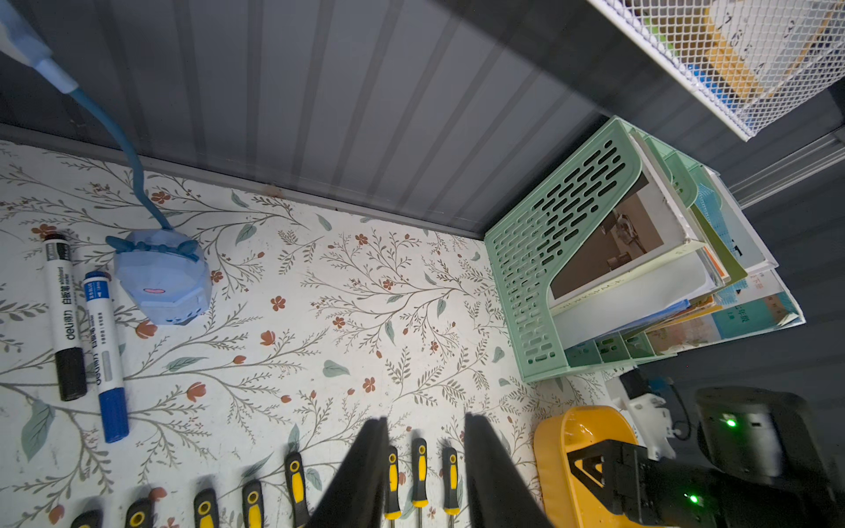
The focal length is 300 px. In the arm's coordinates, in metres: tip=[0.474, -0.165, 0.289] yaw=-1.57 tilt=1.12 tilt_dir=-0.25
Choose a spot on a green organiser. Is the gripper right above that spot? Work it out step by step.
Green organiser: pixel (535, 239)
Spot straight below the gripper: (300, 461)
Offset right in the picture ≈ 0.276 m
Offset up in the picture ≈ 0.277 m
Picture right, in the arm's axes = (cos(yaw), sin(yaw)) = (cos(-1.57), sin(-1.57)) = (0.001, -1.000)
Picture up, in the arm's axes = (-sin(yaw), cos(yaw)) = (1.000, 0.001)
Move = offset right × picture right + offset up × picture up = 0.276 × (0.001, -1.000) + 0.277 × (1.000, 0.001) = (0.277, -0.276) m
New position = tip + move = (0.474, -0.165) + (0.277, -0.276) = (0.751, -0.441) m
Length of the move = √(0.277² + (-0.276)²) = 0.391 m
Lined up (within 0.02 m)? 0.391 ≥ 0.02, so no
